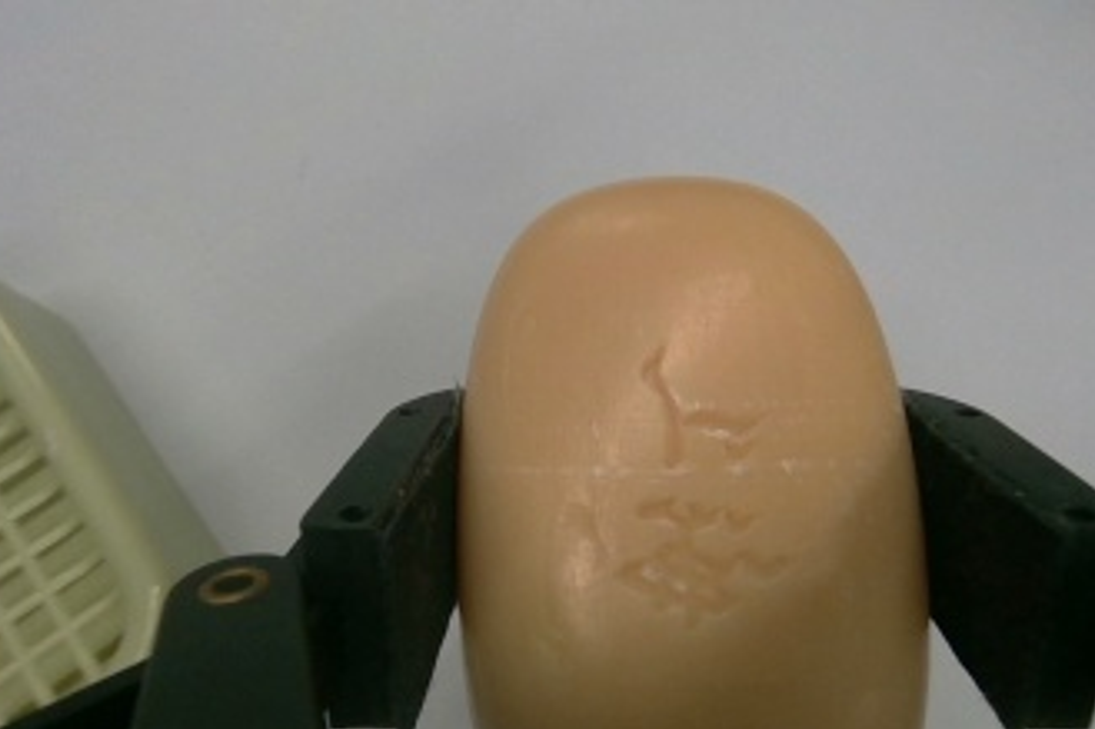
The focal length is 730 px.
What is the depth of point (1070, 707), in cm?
6.9
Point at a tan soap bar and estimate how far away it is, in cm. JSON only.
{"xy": [693, 567], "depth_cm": 7.1}
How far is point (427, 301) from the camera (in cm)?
18.9
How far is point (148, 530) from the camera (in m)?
0.14
